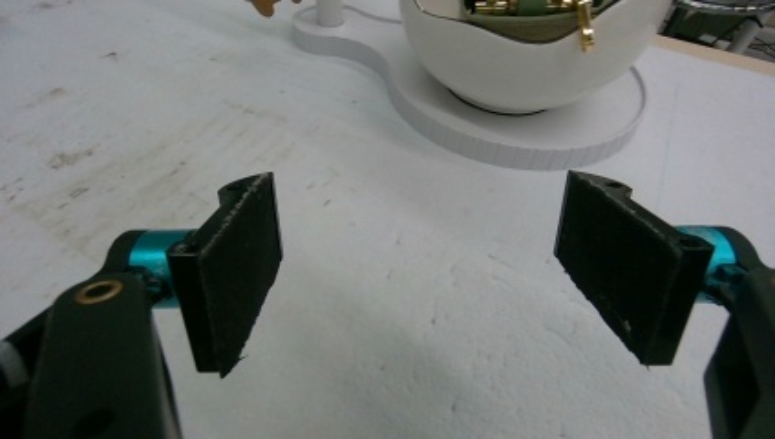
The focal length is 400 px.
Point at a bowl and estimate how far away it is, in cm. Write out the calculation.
Pixel: (521, 63)
Opposite edges: (417, 56), (638, 56)
Apparent size = 638 - 417 = 221 px
Physical size ~ 10.8 cm
Depth = focal length * physical size / apparent size = 400 * 10.8 / 221 = 19.5 cm
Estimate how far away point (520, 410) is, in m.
0.14
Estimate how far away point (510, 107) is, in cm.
21.4
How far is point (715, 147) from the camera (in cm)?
24.1
